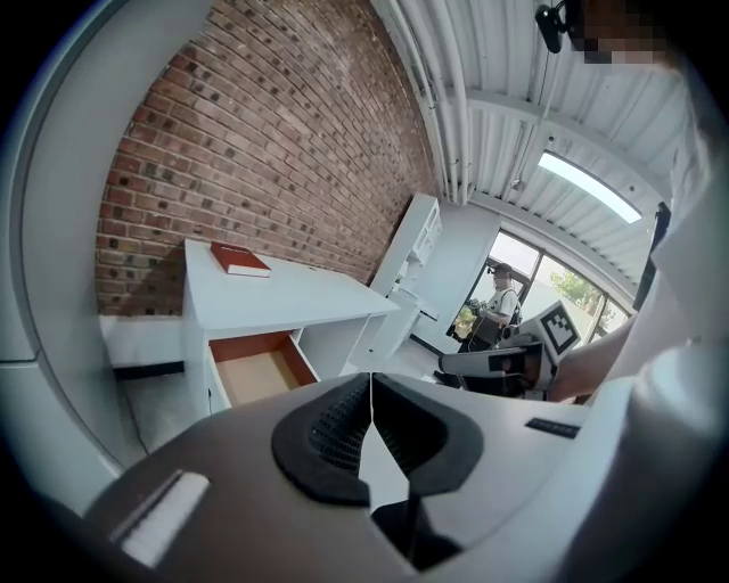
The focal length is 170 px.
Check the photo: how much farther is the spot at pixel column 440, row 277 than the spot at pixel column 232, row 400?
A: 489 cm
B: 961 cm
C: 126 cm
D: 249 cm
D
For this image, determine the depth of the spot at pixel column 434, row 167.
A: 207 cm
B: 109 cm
A
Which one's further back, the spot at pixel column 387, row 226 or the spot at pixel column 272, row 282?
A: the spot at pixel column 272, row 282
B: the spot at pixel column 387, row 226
B
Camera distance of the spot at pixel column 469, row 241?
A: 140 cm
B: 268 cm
B
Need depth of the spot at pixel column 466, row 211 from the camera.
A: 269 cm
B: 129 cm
A
